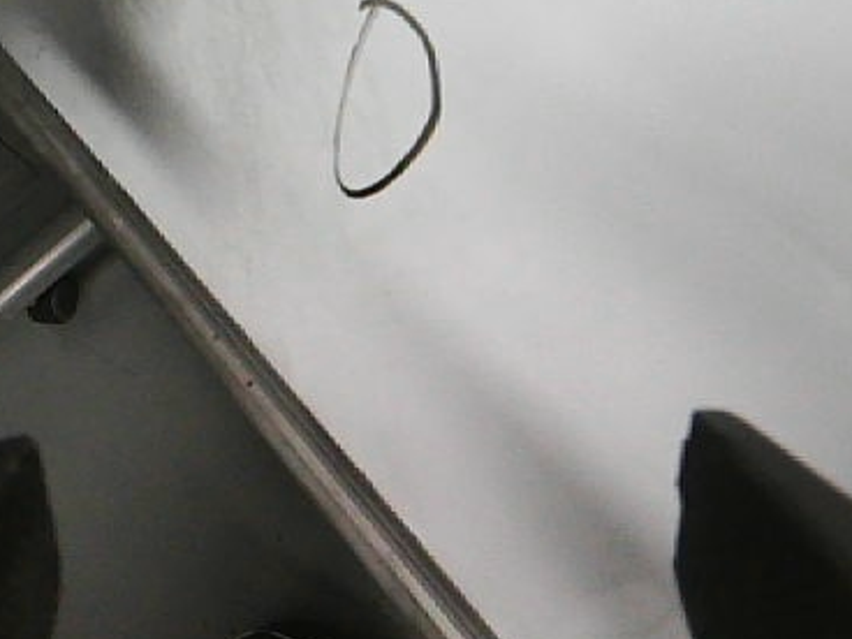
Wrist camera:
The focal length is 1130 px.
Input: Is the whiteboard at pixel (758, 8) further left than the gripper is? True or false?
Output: False.
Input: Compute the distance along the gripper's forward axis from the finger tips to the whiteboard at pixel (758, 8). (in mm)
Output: Approximately 82 mm.
